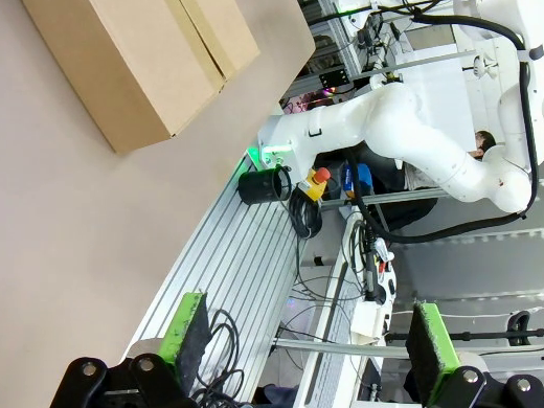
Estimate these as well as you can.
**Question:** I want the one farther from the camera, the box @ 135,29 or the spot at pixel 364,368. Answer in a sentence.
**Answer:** The farther one is the spot at pixel 364,368.

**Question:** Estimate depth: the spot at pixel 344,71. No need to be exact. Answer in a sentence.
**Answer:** It's roughly 1929 millimeters from the lens.

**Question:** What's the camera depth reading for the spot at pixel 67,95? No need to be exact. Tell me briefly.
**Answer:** Close to 384 millimeters.

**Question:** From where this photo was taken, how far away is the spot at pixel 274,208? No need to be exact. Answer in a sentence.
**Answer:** It's 1018 millimeters away.

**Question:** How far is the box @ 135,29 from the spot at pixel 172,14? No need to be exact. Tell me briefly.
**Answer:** Around 66 millimeters, point to point.

